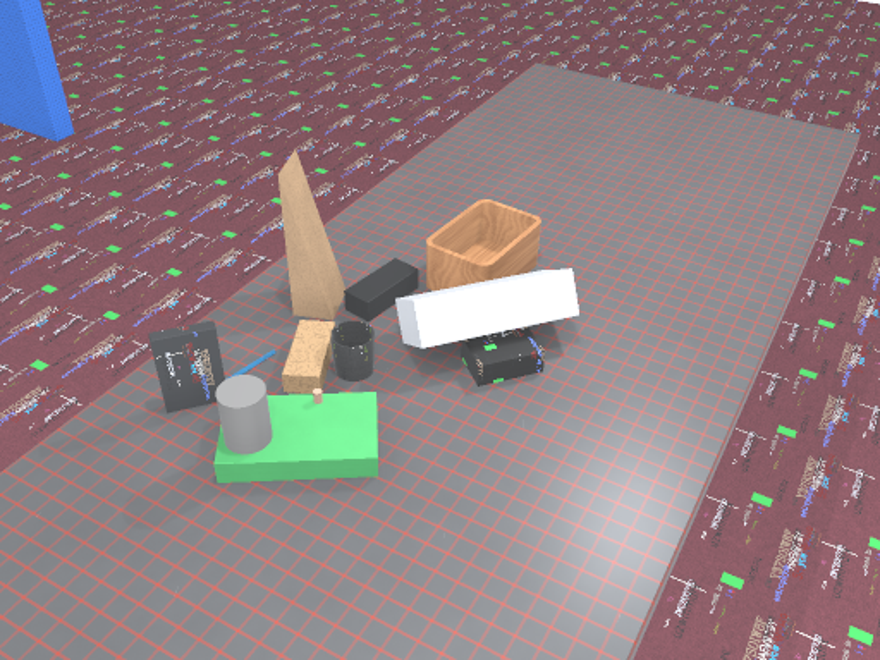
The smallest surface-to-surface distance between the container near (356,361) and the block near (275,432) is 4.1 cm.
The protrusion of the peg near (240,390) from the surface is 5.5 cm.
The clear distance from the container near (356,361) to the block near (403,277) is 5.5 cm.
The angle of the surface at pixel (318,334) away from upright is 90°.
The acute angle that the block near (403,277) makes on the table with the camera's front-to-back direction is 38°.
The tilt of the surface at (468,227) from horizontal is 90°.
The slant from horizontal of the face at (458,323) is 56°.
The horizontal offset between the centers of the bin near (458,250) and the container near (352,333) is 22.0 cm.
